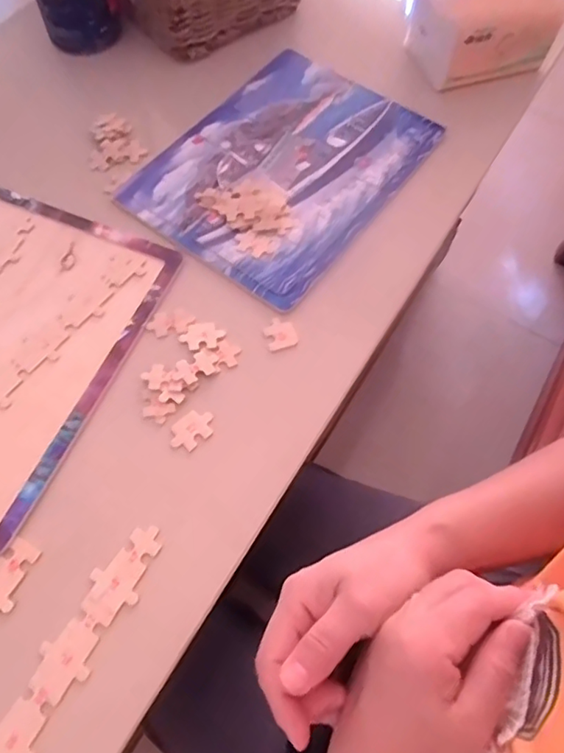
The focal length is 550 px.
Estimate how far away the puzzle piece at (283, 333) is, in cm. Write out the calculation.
Edges: (275, 318), (285, 349)
Actual size ≈ 2.9 cm
Size in the image = √((285 − 275)² + (349 − 318)²) = 33 px
Distance = focal length × actual size ÷ size in the image = 550 × 2.9 ÷ 33 = 48.3 cm
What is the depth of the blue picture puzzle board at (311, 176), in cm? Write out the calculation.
Edges: (363, 86), (205, 263)
Actual size ≈ 24.6 cm
Size in the image = √((363 − 205)² + (263 − 86)²) = 237 px
Distance = focal length × actual size ÷ size in the image = 550 × 24.6 ÷ 237 = 57.1 cm
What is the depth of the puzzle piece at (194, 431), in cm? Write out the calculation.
Edges: (171, 446), (212, 414)
Actual size ≈ 4.2 cm
Size in the image = √((212 − 171)² + (446 − 414)²) = 52 px
Distance = focal length × actual size ÷ size in the image = 550 × 4.2 ÷ 52 = 44.4 cm
